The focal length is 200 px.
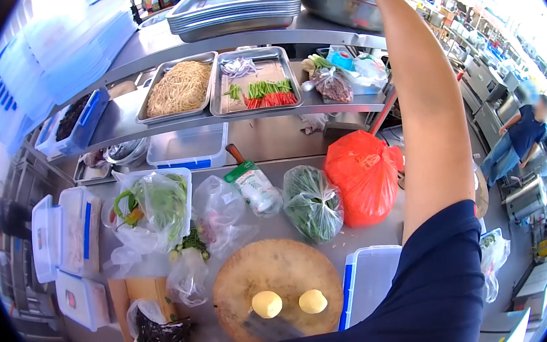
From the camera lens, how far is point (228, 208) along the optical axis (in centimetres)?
71.0

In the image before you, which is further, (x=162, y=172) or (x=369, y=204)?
(x=162, y=172)

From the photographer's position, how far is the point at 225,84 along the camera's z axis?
692 mm

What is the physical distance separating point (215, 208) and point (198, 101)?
38.0cm

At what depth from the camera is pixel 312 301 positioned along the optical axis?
0.48m

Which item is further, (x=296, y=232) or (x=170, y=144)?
(x=170, y=144)

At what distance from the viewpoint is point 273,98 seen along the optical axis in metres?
0.61

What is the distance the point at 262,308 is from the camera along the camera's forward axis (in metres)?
0.48

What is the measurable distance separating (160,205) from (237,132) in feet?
2.19

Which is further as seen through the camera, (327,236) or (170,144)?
(170,144)

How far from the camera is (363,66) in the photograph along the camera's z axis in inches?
21.90

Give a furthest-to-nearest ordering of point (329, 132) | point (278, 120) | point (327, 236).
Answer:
point (278, 120)
point (329, 132)
point (327, 236)

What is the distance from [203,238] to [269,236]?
253 millimetres

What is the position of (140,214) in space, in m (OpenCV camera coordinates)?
(-0.558, 0.180, 0.706)

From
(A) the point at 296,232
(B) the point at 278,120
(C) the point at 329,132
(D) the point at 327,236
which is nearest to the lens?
(D) the point at 327,236

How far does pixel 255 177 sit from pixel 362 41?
60.8 centimetres

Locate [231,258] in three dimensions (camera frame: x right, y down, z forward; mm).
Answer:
(-137, 280, 599)

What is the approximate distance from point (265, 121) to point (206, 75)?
22.80 inches

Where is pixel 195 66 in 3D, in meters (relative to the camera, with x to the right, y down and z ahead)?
(-0.310, -0.408, 0.685)

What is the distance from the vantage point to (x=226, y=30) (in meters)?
0.35

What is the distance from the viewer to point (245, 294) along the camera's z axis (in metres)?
0.55

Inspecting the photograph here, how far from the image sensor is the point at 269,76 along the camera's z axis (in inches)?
28.16

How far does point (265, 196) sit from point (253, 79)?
17.08 inches
